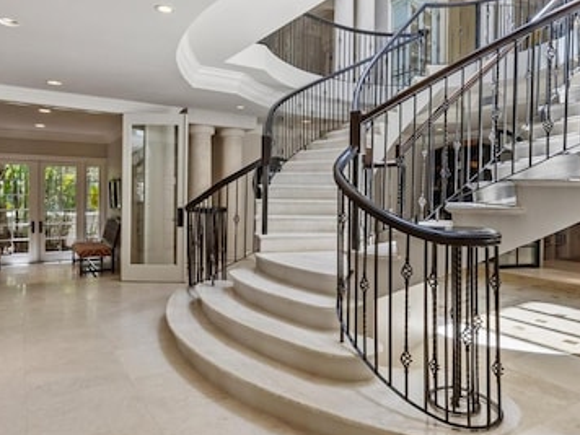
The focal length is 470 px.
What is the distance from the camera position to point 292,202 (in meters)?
5.00

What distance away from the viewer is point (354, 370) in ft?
9.07

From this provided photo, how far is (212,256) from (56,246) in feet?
19.5

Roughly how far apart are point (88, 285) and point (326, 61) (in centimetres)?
550

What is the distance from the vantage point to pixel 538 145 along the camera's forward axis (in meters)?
3.42

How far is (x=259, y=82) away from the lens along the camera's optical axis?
594 centimetres

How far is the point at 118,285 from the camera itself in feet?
20.7

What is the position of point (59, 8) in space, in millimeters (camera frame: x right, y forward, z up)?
(-1562, 3110, 1419)

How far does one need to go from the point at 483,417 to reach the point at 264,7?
2832 mm

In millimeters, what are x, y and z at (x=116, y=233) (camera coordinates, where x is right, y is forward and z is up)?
(-2815, 7662, -245)

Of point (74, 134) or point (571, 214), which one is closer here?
point (571, 214)

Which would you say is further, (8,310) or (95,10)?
(8,310)

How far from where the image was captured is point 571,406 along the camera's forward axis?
290cm

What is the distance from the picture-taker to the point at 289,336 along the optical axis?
3.07 metres

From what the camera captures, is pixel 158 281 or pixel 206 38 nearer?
pixel 206 38

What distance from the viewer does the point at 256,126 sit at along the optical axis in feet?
24.6

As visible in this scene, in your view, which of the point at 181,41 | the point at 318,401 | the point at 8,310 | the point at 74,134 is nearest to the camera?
the point at 318,401

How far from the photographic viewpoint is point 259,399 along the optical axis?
109 inches

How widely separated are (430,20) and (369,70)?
3999 millimetres

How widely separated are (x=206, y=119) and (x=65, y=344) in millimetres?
3882

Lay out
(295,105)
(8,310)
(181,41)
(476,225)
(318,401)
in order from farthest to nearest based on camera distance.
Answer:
(295,105), (8,310), (181,41), (476,225), (318,401)

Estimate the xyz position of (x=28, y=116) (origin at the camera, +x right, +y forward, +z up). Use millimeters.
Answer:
(-4433, 7896, 1730)

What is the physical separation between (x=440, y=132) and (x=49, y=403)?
544cm
